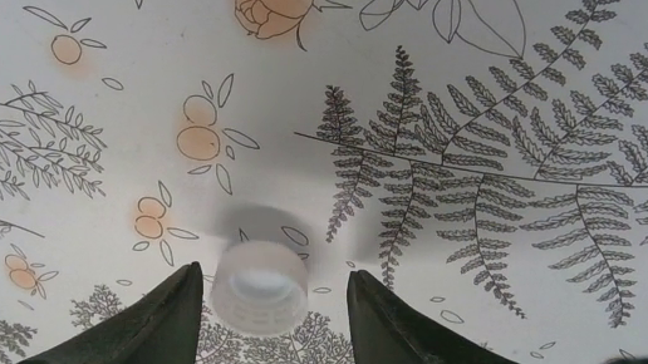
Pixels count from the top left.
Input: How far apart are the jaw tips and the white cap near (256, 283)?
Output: 0.9 cm
